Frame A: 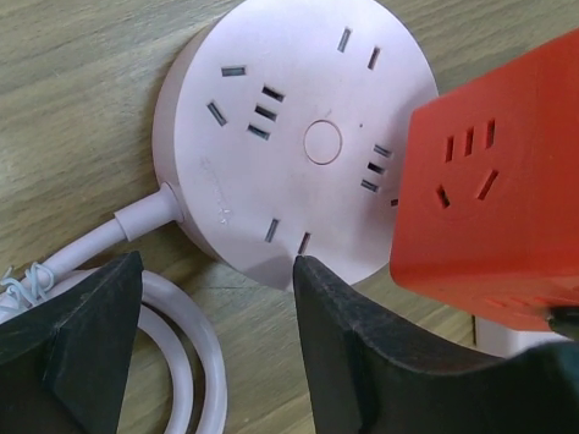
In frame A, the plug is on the right.
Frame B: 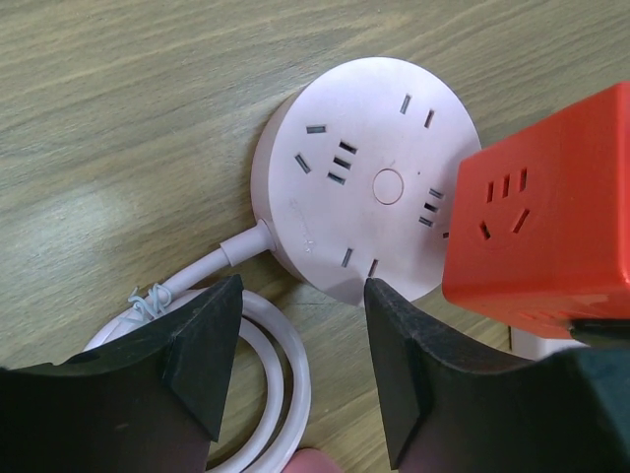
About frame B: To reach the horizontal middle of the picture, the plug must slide left.
